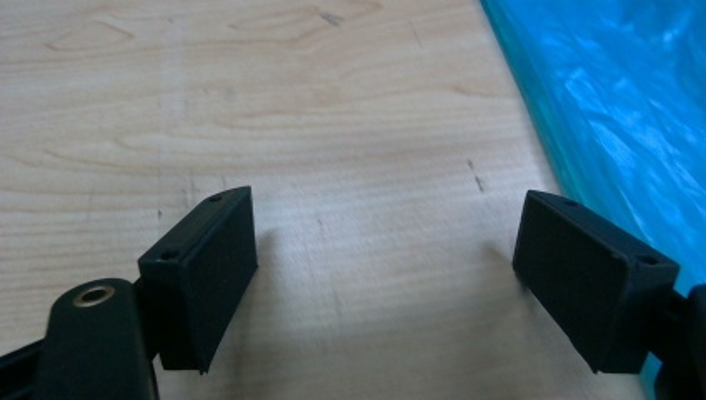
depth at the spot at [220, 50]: 5.5 inches
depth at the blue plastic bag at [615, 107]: 4.9 inches
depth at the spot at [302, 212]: 4.3 inches
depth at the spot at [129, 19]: 5.8 inches
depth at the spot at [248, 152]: 4.7 inches
